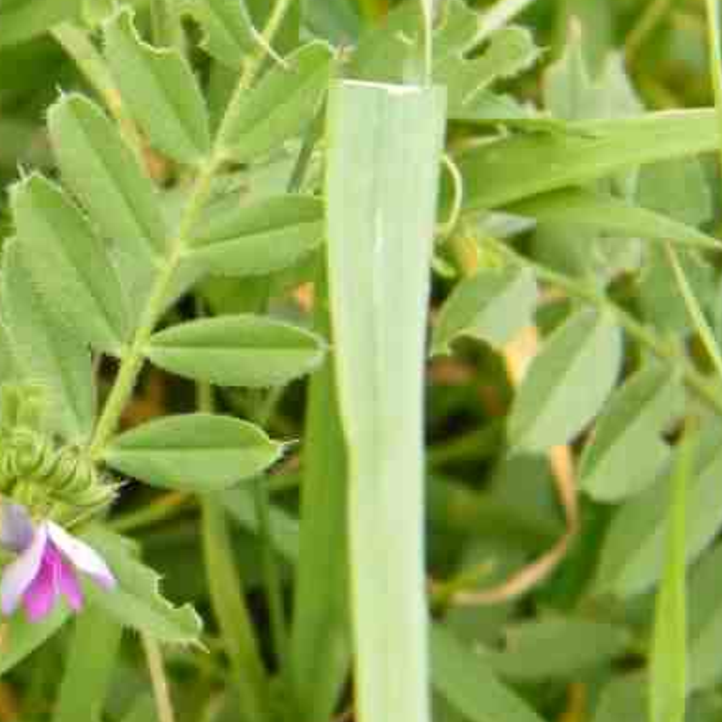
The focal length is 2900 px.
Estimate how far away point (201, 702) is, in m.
0.404
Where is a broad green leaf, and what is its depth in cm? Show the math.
Location: (47, 349)
Endpoints: (6, 247), (86, 437)
Size in the image = sqrt((86 - 6)**2 + (437 - 247)**2) = 206 px
Actual size ~ 2.2 cm
Distance from the camera = focal length * actual size / size in the image = 2900 * 2.2 / 206 = 31.0 cm
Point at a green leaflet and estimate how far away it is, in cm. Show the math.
Location: (193, 451)
Endpoints: (106, 453), (279, 450)
Size in the image = sqrt((279 - 106)**2 + (453 - 450)**2) = 173 px
Actual size ~ 1.9 cm
Distance from the camera = focal length * actual size / size in the image = 2900 * 1.9 / 173 = 31.8 cm
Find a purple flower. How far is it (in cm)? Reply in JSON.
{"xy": [45, 565], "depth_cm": 29.9}
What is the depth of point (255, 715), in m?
0.388
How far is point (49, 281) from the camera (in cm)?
31.4
